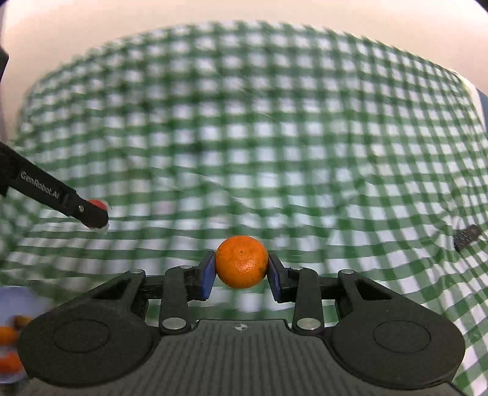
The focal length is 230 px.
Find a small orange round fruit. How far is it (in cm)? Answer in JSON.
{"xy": [241, 257], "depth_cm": 12.2}
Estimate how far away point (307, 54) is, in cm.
46.4
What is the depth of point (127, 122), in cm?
49.0
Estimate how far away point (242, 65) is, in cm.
46.7
